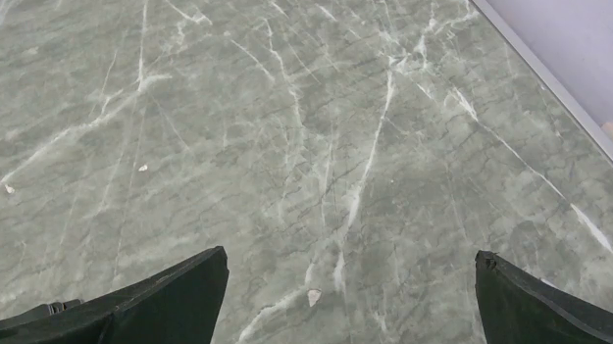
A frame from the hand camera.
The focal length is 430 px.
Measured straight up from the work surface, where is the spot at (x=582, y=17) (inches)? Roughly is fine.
1 in.
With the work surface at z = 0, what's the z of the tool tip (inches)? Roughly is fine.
3 in.
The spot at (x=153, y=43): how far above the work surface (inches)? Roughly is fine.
0 in.
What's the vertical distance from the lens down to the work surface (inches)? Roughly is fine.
8 in.
